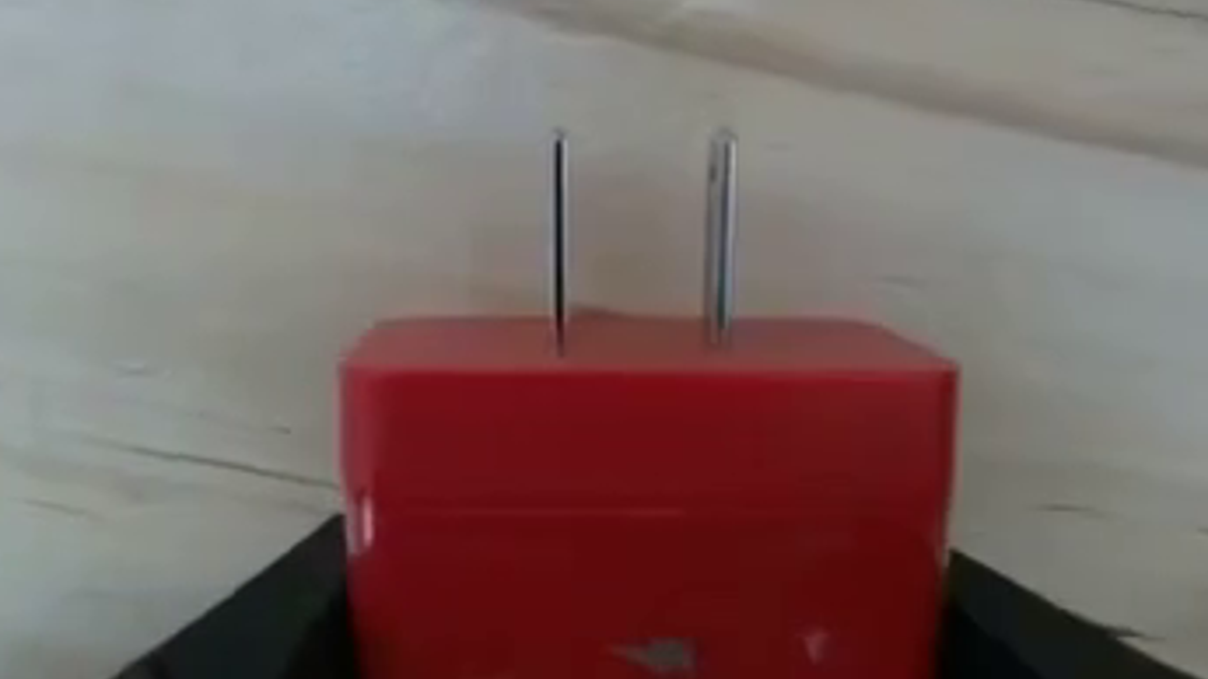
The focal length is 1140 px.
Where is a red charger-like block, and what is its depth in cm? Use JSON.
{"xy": [646, 621], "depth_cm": 8.3}
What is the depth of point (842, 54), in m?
0.102
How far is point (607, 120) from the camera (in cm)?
10.4
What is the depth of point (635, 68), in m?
0.103
